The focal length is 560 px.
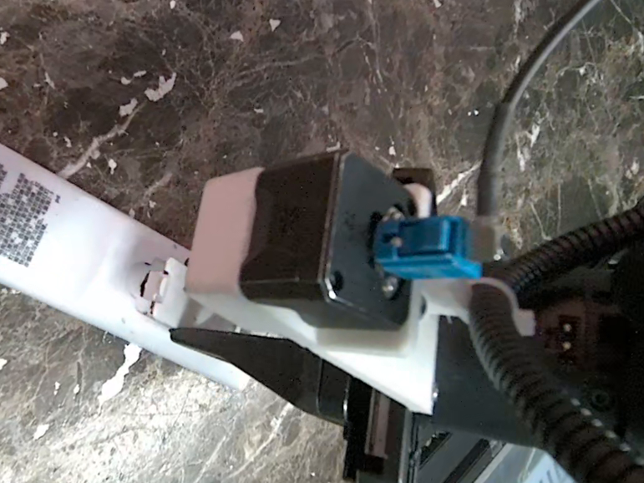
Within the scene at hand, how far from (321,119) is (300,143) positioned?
22 mm

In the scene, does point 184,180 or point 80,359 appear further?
point 184,180

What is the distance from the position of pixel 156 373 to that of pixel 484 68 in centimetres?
32.9

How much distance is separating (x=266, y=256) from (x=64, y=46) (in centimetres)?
18.6

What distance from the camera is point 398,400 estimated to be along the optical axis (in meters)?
0.173

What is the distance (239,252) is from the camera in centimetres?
12.8

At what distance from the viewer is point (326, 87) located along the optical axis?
0.352 metres

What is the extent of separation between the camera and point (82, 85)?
9.83 inches

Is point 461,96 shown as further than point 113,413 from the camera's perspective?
Yes

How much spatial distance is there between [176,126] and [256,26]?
0.079 meters

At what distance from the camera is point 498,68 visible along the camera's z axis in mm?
468

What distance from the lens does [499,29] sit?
18.61 inches

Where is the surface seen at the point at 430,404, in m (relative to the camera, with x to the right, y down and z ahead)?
(0.031, 0.046, 0.181)

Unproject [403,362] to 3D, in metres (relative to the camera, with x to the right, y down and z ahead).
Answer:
(0.020, 0.031, 0.164)

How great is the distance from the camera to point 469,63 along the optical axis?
0.445 m

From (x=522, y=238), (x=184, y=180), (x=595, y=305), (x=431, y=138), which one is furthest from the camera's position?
(x=522, y=238)

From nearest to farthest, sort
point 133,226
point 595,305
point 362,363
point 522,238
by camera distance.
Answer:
point 362,363, point 595,305, point 133,226, point 522,238

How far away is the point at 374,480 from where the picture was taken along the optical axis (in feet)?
0.597

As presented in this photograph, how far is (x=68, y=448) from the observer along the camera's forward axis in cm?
23.8

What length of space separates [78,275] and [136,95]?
9.3 centimetres

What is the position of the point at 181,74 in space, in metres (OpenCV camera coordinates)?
(-0.075, -0.082, 0.286)

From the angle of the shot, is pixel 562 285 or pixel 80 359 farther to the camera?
pixel 80 359

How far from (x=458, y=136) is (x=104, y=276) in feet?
0.936
